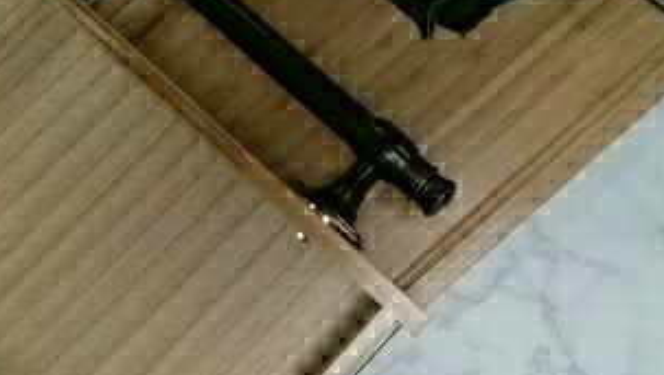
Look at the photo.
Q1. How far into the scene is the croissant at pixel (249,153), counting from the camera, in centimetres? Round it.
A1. not found

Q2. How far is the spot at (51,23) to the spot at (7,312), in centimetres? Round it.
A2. approx. 19 cm

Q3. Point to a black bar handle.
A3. (270,64)

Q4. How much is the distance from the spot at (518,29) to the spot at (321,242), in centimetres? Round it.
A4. approx. 19 cm

